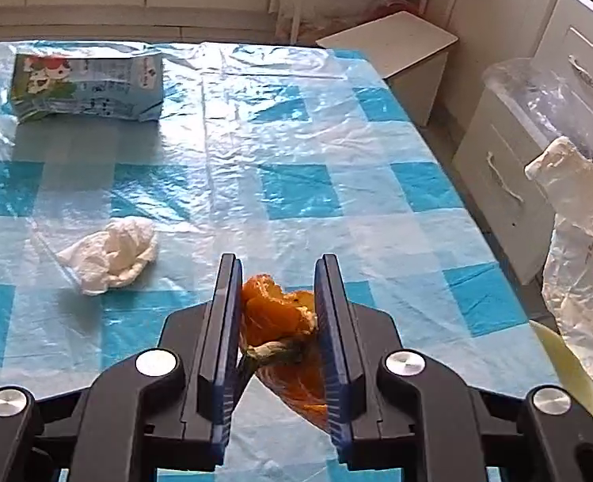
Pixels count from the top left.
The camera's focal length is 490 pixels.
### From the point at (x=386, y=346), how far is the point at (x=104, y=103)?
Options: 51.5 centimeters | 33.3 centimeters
33.3 centimeters

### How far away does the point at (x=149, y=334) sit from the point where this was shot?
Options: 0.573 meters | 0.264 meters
0.264 meters

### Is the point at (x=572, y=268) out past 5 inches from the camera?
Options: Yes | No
Yes

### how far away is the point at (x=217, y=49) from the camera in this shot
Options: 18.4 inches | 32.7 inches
18.4 inches

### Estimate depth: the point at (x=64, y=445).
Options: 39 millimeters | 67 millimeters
67 millimeters

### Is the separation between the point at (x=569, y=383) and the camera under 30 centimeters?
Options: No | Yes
No

